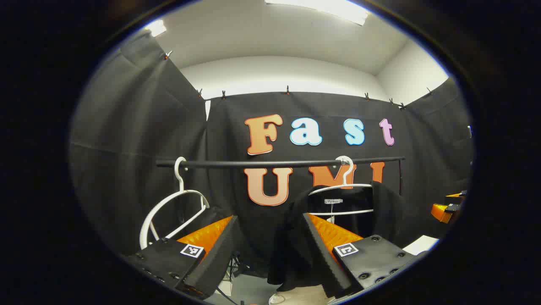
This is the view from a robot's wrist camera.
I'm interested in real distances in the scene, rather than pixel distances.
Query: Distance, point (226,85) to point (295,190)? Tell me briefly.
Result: Estimated: 178.2 cm.
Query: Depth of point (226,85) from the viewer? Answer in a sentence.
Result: It's roughly 164.4 cm from the lens.
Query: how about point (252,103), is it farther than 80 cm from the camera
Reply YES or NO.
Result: YES
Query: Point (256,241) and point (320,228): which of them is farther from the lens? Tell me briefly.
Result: Point (256,241).
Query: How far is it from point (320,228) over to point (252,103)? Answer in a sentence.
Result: That's roughly 116.0 cm.
